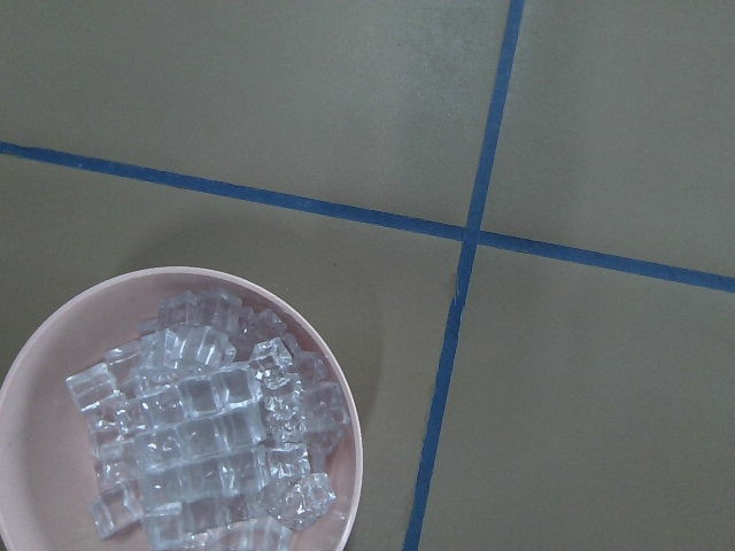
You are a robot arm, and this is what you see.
Prompt: So how far is the point at (157, 261) from the point at (451, 45)? Give it in millimeters.
Response: It comes to 263 mm.

Prompt: Distance of the point at (272, 111) from the lens? Give it in millimeters.
Response: Roughly 386 mm from the viewpoint.

Prompt: What's the depth to the point at (451, 200)? Give it in millimeters.
Response: 375 mm or so.

Prompt: I need the actual distance from the point at (451, 200) to the point at (272, 111), not the on-screen one. Give it in millimeters.
Response: Around 145 mm, point to point.

Prompt: I want to know how far the point at (25, 493) is from the point at (128, 118). Give it in millimeters.
Response: Approximately 257 mm.

